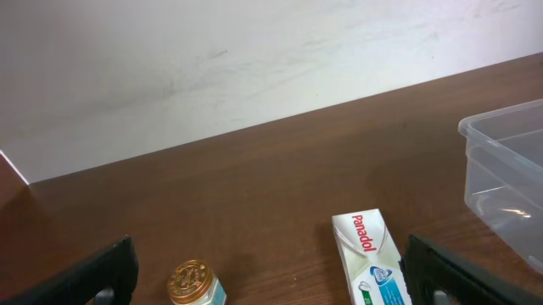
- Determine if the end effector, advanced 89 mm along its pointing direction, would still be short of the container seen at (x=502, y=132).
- yep
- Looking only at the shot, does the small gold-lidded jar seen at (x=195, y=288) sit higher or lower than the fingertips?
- The small gold-lidded jar seen at (x=195, y=288) is lower in the shot.
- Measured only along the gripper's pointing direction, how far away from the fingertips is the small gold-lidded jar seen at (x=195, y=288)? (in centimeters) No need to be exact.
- About 9 cm along the axis.
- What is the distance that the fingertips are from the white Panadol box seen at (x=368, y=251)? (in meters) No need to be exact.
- Estimated at 0.19 m.
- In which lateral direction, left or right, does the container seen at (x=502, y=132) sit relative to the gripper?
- right
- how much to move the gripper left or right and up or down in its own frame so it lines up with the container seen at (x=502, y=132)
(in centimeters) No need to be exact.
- Move 24 cm right and 3 cm down.
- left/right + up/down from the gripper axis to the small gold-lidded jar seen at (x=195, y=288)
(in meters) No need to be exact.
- Go 0.06 m left and 0.13 m down.
